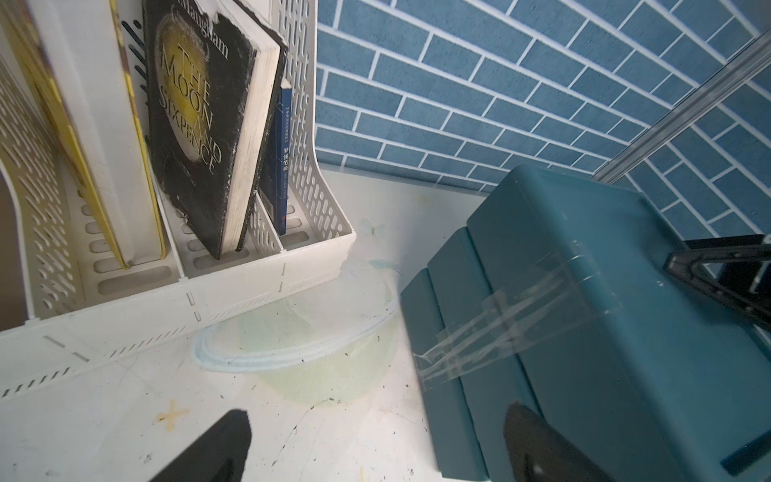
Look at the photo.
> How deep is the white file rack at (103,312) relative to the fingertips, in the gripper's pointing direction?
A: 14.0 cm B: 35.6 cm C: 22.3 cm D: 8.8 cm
D
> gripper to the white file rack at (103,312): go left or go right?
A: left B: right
A
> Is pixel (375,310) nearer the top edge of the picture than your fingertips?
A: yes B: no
A
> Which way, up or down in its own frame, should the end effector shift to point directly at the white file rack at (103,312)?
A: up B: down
B
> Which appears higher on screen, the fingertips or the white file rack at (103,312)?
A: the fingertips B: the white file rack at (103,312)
B
